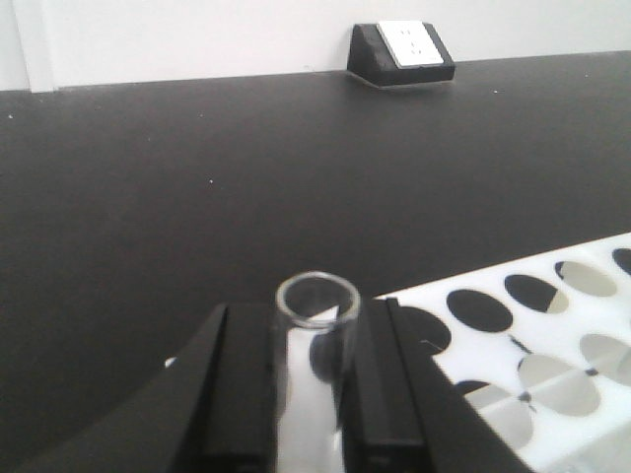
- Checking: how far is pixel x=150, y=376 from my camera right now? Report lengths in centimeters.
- 25.2 cm
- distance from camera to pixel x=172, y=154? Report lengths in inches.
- 18.6 in
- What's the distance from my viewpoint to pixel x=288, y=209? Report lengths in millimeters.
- 404 mm
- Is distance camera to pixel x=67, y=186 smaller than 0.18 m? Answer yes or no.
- no
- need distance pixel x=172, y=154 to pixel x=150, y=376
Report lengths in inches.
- 10.5 in
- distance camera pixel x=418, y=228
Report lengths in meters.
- 0.398 m
